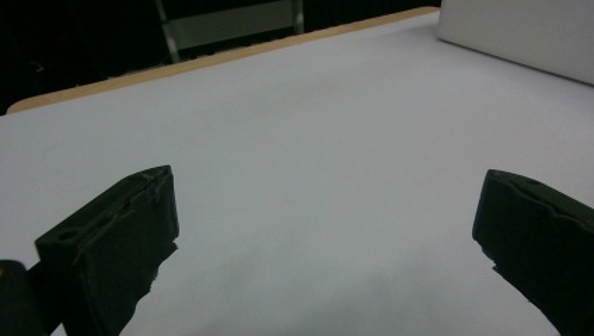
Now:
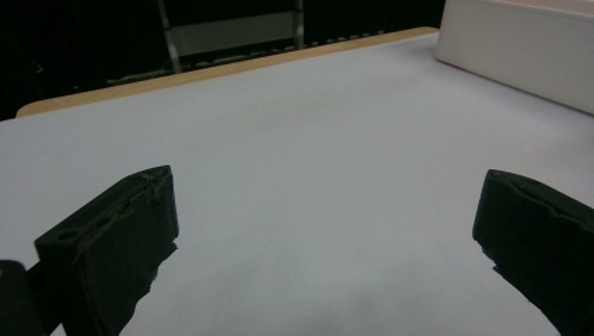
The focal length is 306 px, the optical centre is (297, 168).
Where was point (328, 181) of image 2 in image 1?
[326, 168]
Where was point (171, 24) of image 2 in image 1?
[168, 17]
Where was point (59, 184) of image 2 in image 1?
[50, 180]
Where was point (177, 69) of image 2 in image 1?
[176, 63]
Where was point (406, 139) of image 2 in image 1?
[408, 122]
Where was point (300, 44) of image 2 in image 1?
[300, 31]
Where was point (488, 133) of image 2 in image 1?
[494, 113]
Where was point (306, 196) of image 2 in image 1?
[303, 184]
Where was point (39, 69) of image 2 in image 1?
[40, 68]
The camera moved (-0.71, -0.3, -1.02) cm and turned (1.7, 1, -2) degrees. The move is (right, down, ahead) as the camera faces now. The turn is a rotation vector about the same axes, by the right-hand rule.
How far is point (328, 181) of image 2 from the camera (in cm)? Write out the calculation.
Same point in image 1: (326, 168)
Lens distortion: small
Corrected for the turn = (326, 168) rotated by (-1.7, -1, 2) degrees = (320, 178)
Disparity in x = 320 - 328 = -8 px, too small to triangulate
Depth by eye ≈ 25.4 cm
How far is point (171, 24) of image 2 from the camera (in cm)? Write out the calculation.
Same point in image 1: (168, 17)
Lens distortion: small
Corrected for the turn = (168, 17) rotated by (-1.7, -1, 2) degrees = (169, 23)
Disparity in x = 169 - 171 = -2 px, too small to triangulate
Depth by eye ≈ 156.0 cm
